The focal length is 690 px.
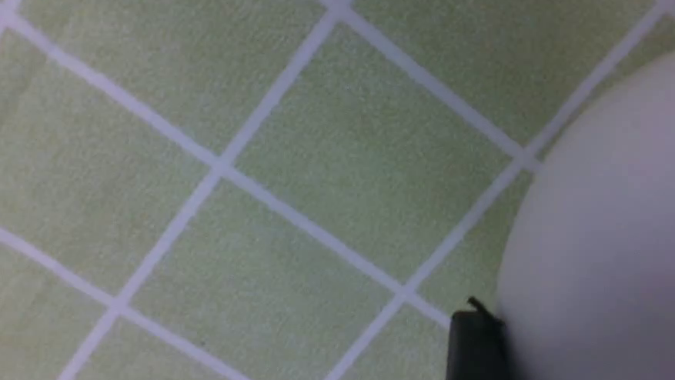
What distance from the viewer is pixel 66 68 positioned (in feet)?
0.44

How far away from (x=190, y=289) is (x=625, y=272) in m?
0.09

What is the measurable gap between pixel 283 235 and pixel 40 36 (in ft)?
0.19

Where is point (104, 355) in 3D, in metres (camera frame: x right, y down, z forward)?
(-0.050, 0.036, 0.153)

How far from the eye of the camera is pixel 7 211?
14.3 cm

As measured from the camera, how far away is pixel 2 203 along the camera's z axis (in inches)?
5.61

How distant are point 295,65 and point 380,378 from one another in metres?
0.07

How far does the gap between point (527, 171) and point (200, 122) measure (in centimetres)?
6.5

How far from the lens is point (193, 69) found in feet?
0.44

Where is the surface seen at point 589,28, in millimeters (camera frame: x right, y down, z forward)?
(47, -30, 129)

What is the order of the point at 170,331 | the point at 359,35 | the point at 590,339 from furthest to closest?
the point at 170,331, the point at 359,35, the point at 590,339

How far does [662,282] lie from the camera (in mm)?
89

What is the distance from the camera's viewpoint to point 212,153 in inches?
5.44

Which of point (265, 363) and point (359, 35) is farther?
point (265, 363)

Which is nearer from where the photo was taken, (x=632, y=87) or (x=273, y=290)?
(x=632, y=87)

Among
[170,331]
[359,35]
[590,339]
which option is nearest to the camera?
[590,339]

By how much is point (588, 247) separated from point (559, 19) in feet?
0.17

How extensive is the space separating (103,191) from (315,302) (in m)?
0.05

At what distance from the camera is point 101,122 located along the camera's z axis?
5.38 inches

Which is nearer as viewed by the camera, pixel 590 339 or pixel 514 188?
pixel 590 339

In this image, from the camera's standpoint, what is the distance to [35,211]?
0.469 ft

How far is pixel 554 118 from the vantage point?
134 mm

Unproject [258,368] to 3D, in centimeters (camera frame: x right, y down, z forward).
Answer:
(-1.7, 3.9, 15.4)
